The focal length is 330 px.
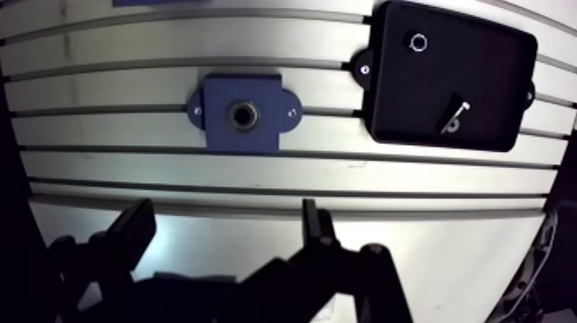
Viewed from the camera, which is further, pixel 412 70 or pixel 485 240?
pixel 485 240

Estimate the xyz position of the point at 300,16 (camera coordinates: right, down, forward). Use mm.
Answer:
(15, -151, 299)

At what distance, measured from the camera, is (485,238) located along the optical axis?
0.42 meters

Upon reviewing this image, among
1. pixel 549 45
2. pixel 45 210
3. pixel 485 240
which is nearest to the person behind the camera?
pixel 549 45

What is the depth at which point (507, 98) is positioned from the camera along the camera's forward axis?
32.4 cm

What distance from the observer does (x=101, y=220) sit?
388 mm

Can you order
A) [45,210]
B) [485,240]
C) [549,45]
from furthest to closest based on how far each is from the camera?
[485,240]
[45,210]
[549,45]

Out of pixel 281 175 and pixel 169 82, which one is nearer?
pixel 169 82

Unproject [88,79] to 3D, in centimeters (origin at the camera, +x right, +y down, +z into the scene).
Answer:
(-22.3, -10.3, 31.4)

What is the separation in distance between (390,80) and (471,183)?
188 millimetres

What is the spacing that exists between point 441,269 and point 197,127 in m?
0.40

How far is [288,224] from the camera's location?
0.39 m

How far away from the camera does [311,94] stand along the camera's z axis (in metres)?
0.33

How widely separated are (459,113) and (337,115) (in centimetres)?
14.5

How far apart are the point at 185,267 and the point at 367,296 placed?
384mm

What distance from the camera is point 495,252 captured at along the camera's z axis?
1.418ft

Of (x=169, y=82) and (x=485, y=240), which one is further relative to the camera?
(x=485, y=240)

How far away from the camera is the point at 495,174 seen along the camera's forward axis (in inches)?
14.93

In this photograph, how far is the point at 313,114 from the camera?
0.34 meters

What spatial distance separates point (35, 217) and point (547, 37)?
0.75 m

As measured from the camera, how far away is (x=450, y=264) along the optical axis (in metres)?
0.44

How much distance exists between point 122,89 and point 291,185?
22.2 cm

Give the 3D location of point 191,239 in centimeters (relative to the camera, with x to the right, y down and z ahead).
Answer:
(-12.1, 8.8, 40.5)
